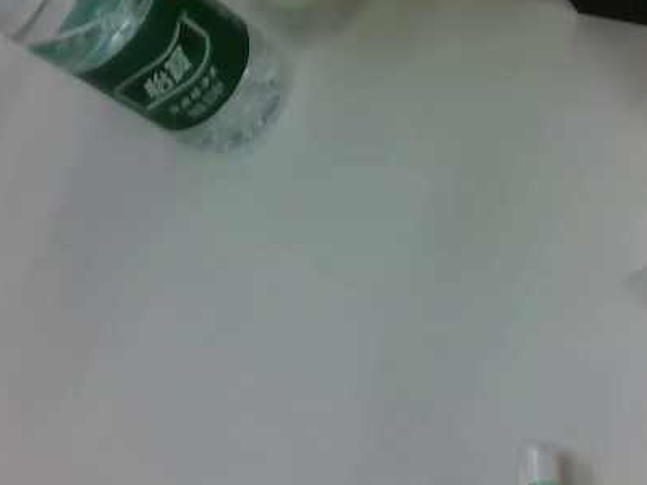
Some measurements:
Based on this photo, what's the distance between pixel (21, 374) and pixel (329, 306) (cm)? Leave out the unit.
17
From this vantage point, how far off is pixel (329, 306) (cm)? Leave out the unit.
37
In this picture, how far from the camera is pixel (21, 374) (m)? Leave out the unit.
0.47
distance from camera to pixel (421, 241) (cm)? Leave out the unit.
36
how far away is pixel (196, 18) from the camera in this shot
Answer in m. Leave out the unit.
0.39
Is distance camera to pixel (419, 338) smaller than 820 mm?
Yes
